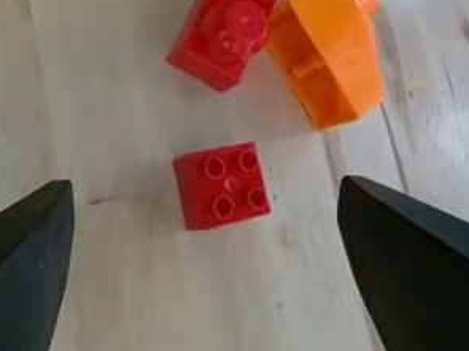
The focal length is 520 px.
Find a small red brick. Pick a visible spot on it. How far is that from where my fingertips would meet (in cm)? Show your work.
Where the fingertips would meet: pixel (219, 207), depth ≈ 10.9 cm
Small red brick: pixel (218, 185), depth ≈ 21.3 cm
Ahead = object depth - fingertip depth = 21.3 - 10.9 = 10.4 cm
Right of the fingertips ≈ 1.0 cm
Down from the fingertips ≈ 0.9 cm
Straight-line distance = sqrt(ahead^2 + right^2 + down^2) = sqrt(10.4^2 + 1.0^2 + 0.9^2) = 10.5 cm
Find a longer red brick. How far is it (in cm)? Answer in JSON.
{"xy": [226, 37], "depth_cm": 21.2}
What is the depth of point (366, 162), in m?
0.266
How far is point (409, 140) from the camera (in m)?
0.279
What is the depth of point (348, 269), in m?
0.248
